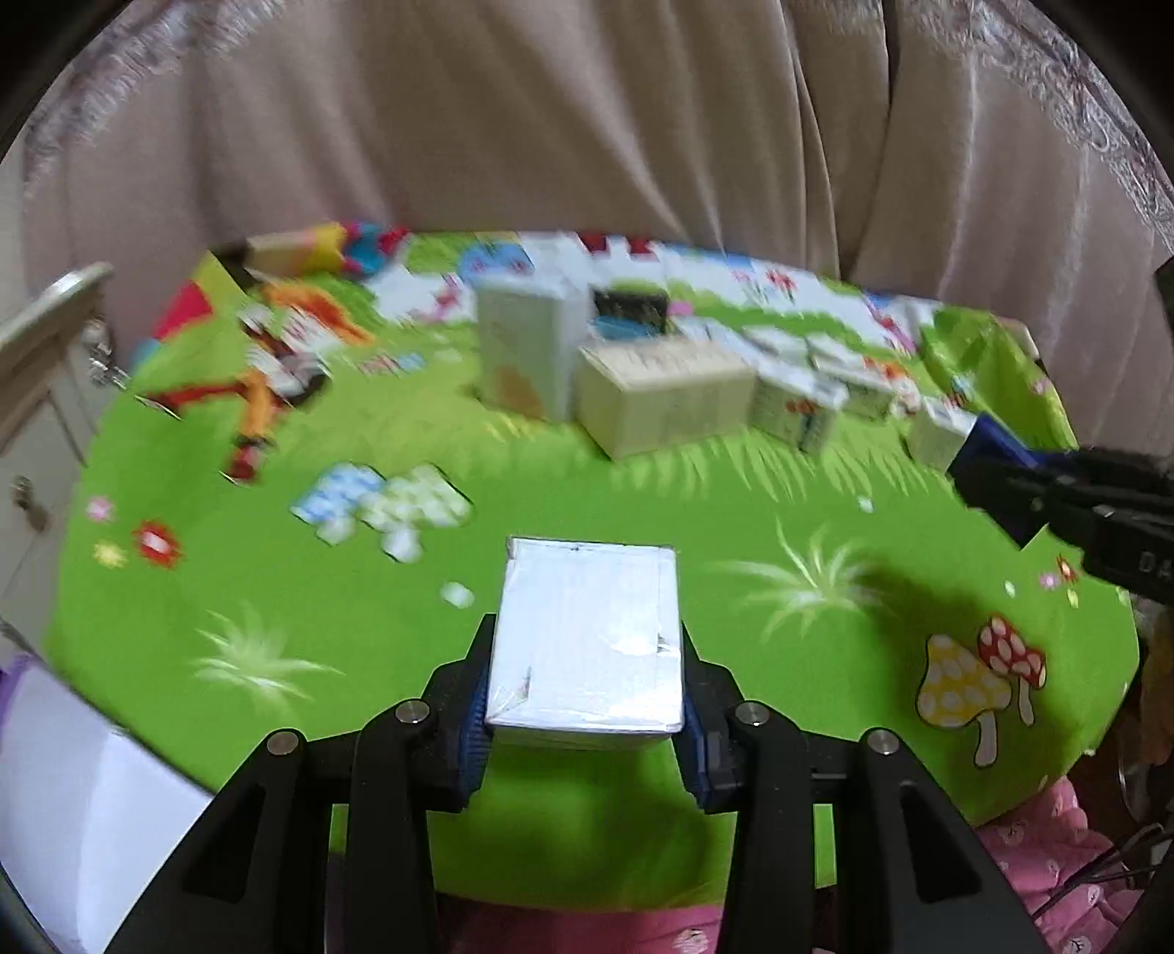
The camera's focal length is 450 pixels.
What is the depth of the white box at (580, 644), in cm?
9.8
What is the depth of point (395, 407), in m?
0.301
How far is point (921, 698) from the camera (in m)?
0.141
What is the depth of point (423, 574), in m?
0.190
